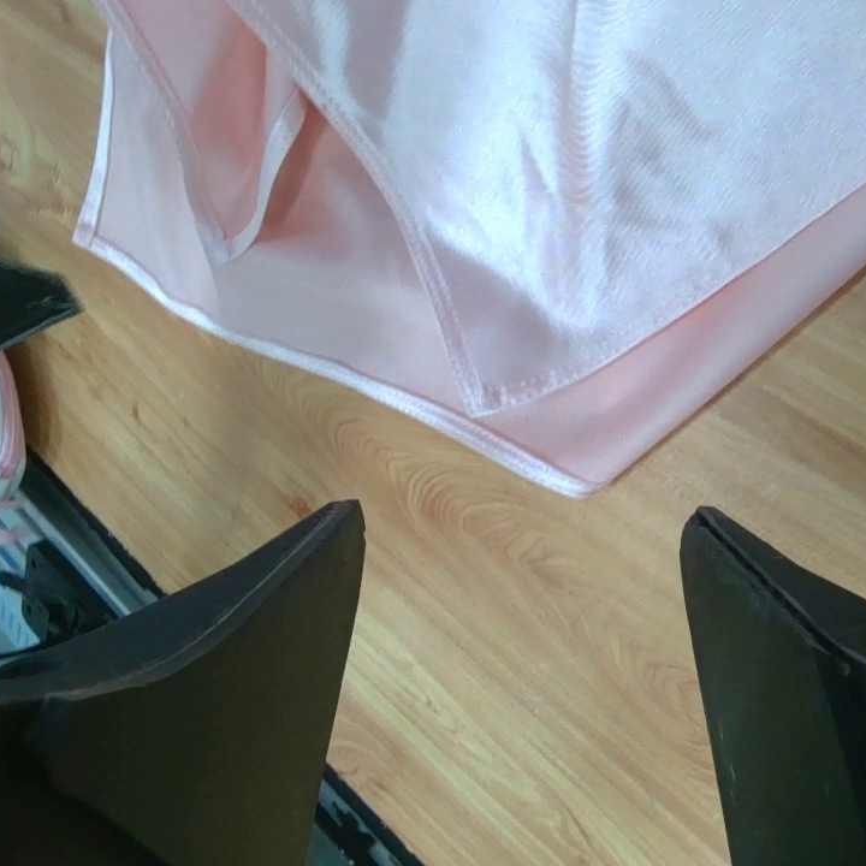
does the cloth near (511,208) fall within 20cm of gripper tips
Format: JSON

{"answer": true}

